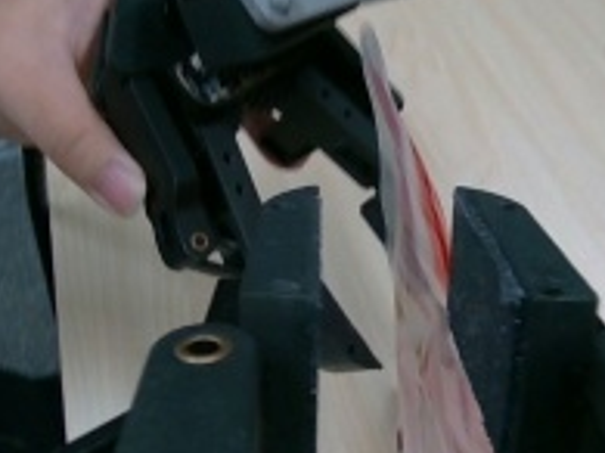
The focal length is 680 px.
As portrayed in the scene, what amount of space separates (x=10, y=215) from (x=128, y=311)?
37.94 inches

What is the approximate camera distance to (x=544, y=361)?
0.077 meters

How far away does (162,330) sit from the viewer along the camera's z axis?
0.345 m

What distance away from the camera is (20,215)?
1213 millimetres

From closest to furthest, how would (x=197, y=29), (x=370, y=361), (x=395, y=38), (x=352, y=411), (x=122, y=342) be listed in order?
1. (x=197, y=29)
2. (x=370, y=361)
3. (x=352, y=411)
4. (x=122, y=342)
5. (x=395, y=38)

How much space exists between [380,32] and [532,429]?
42.3 cm

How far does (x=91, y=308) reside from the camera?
35.7 centimetres

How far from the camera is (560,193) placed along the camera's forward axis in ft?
1.226

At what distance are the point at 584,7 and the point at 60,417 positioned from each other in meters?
0.445

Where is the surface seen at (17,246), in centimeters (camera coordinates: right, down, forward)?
(-48.9, 3.4, 117.7)

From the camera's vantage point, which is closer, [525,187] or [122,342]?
[122,342]

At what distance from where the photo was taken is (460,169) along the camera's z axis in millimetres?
391

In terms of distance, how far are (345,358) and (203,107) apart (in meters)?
0.087

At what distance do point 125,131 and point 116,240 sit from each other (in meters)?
0.196

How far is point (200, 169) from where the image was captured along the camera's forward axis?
0.202 m

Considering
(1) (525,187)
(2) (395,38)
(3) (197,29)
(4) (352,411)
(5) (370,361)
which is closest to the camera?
(3) (197,29)

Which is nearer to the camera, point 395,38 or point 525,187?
point 525,187

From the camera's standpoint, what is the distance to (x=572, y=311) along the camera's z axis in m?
0.076

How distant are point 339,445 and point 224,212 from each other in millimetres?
148

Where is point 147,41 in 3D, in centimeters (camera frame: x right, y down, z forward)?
(-4.3, -5.2, 18.8)

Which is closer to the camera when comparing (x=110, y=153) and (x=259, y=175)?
(x=110, y=153)

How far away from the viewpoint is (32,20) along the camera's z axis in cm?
20.6

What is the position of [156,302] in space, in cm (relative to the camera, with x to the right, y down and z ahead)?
(-7.6, 3.9, 35.6)
